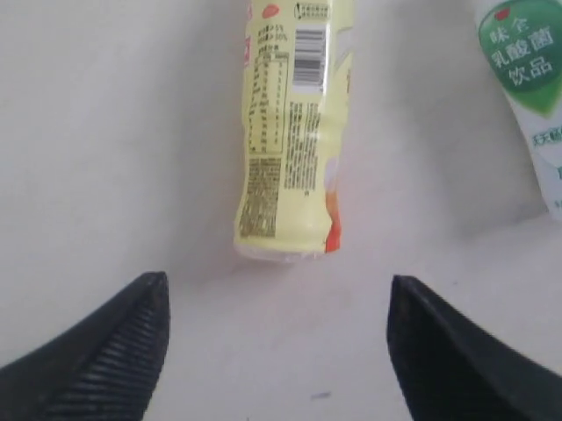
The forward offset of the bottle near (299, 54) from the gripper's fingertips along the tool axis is 15 cm.
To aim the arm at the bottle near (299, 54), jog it 1 cm right and 6 cm up.
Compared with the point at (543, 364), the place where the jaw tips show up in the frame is higher.
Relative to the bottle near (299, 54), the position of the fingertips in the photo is lower.
